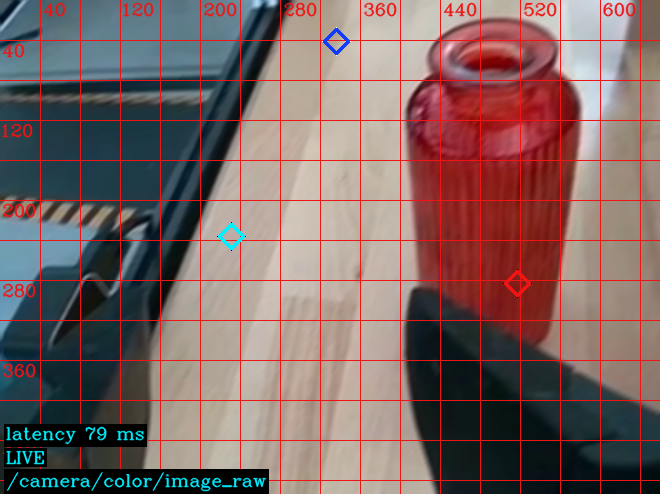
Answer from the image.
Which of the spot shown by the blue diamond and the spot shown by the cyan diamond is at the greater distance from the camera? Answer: the spot shown by the blue diamond
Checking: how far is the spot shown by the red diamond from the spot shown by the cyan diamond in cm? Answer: roughly 15.8 cm
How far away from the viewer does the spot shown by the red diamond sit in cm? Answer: roughly 24.4 cm
